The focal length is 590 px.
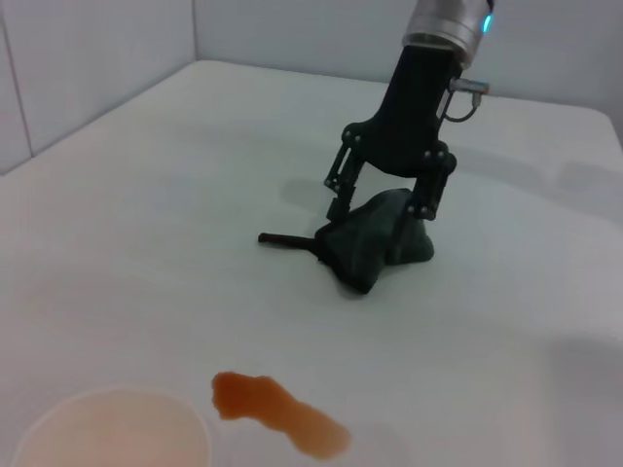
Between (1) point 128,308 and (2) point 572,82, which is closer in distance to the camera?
(1) point 128,308

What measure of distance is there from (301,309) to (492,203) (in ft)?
0.816

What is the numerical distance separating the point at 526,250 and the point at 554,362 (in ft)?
0.444

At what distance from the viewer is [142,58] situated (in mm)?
771

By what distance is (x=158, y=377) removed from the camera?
364 mm

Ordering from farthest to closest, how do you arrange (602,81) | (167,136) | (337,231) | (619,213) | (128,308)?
(602,81), (167,136), (619,213), (337,231), (128,308)

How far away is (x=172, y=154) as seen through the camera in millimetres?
632

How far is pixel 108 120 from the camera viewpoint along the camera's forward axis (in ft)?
2.287

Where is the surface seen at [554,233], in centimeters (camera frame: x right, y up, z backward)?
(22.1, 0.3, -53.1)

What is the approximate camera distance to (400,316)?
1.390ft

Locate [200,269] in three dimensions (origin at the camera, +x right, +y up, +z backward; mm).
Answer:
(-81, -26, -459)

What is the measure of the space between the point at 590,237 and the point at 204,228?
338 millimetres

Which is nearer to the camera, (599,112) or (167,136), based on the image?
(167,136)

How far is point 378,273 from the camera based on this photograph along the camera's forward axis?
444 millimetres

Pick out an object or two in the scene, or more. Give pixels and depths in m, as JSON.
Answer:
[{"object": "rag", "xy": [281, 239], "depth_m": 0.492}, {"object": "peak", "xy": [375, 243], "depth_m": 0.447}]

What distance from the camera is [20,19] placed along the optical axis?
557 millimetres

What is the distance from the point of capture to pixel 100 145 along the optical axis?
2.098 ft

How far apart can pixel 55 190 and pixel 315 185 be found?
0.243m
